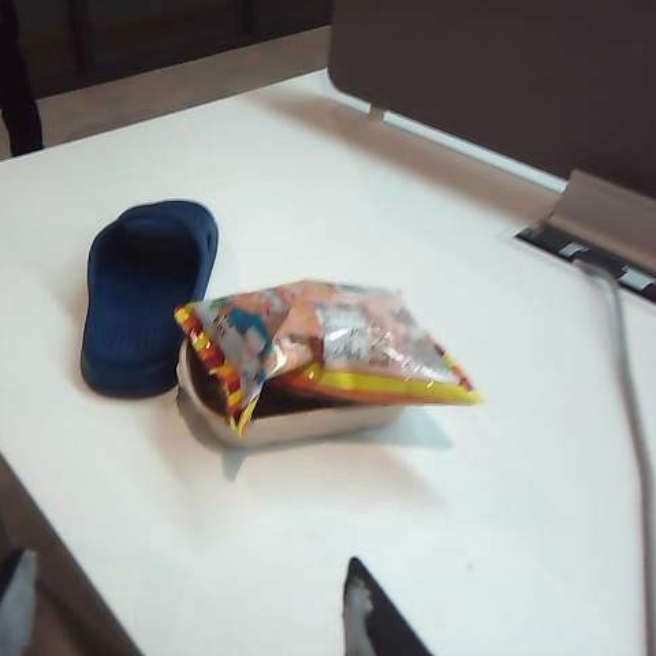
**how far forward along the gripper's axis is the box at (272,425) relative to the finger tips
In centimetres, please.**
Approximately 26.7 centimetres.

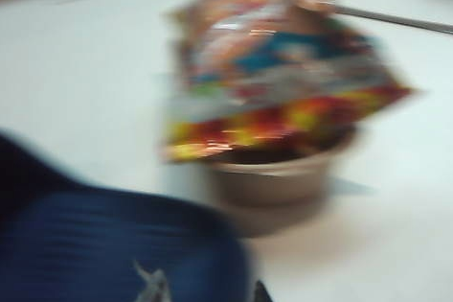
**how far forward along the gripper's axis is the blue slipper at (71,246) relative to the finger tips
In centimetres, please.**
Approximately 9.9 centimetres.

